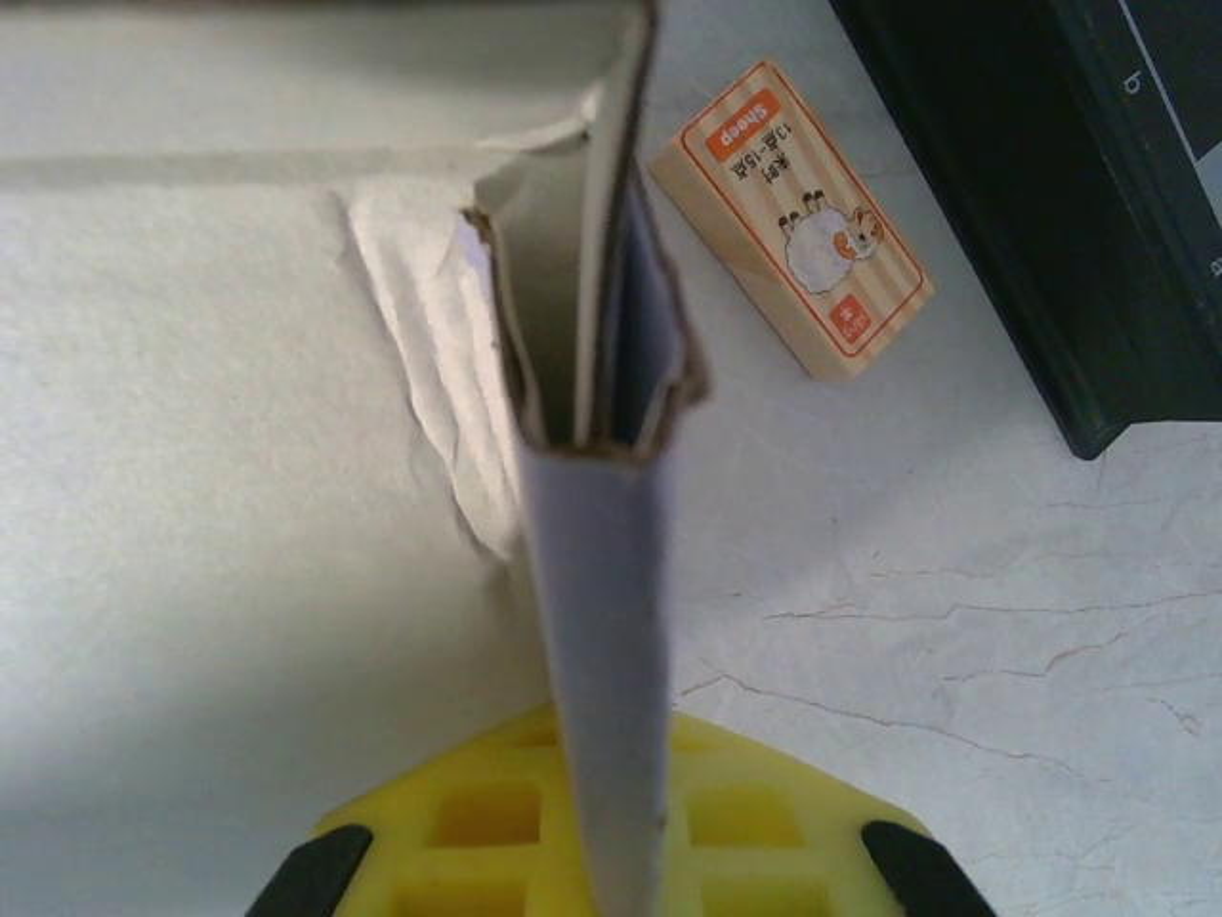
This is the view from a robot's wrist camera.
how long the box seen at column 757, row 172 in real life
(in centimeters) 5.9cm.
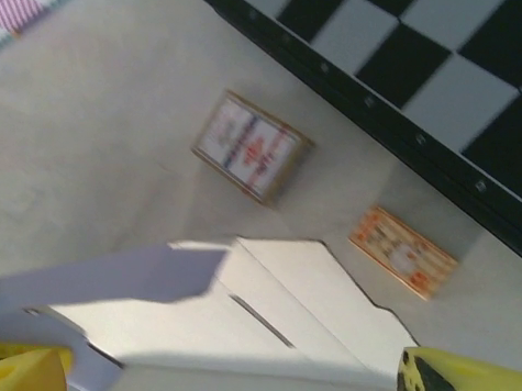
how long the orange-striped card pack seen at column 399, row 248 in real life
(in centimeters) 5.9cm.
